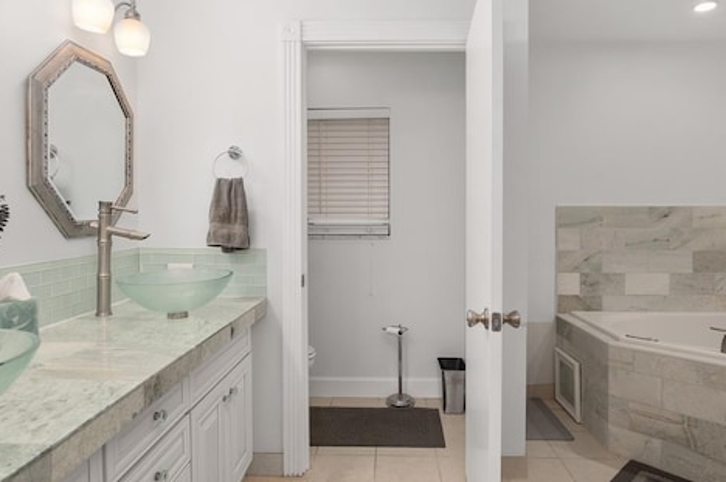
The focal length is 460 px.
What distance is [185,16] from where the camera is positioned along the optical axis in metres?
2.15

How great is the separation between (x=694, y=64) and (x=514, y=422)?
266cm

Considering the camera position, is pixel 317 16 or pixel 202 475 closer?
pixel 202 475

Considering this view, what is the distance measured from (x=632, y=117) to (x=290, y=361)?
2.70 meters

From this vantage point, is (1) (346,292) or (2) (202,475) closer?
(2) (202,475)

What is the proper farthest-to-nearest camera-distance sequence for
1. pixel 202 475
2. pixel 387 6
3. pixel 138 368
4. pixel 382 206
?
1. pixel 382 206
2. pixel 387 6
3. pixel 202 475
4. pixel 138 368

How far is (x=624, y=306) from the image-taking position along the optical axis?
3.04m

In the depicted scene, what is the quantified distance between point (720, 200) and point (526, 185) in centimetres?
187

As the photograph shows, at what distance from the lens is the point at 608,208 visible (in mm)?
3034

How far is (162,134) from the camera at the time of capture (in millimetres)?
2196

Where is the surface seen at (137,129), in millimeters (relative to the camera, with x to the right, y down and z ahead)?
(-1067, -533, 2193)

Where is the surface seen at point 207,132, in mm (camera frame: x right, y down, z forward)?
(-737, -519, 2186)

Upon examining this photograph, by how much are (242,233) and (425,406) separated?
1.71 meters

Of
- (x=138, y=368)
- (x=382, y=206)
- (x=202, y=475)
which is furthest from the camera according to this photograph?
(x=382, y=206)

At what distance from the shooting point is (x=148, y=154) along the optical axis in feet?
7.22

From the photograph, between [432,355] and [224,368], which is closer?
[224,368]

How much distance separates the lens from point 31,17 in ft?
5.09

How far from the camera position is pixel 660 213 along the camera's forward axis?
3017mm

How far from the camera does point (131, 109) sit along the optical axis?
213 centimetres

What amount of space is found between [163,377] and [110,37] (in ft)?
5.06

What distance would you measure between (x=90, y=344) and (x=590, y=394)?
8.11ft

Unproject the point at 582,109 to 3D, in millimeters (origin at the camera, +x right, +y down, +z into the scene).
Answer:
(1487, -893, 3013)

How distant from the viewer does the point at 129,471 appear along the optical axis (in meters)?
1.16
